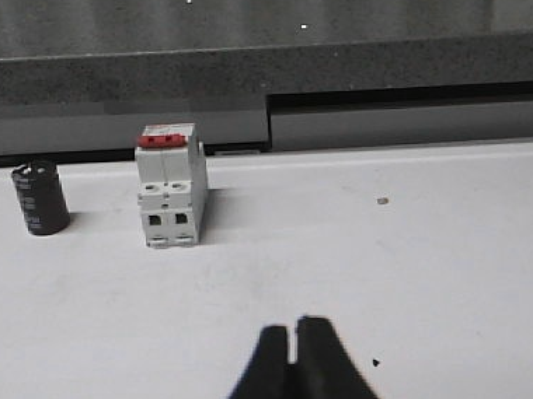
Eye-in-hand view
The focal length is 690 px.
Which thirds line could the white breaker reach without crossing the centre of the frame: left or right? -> left
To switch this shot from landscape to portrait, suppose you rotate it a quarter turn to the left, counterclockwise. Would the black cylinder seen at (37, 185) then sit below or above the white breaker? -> below
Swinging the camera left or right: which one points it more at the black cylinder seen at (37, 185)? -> left
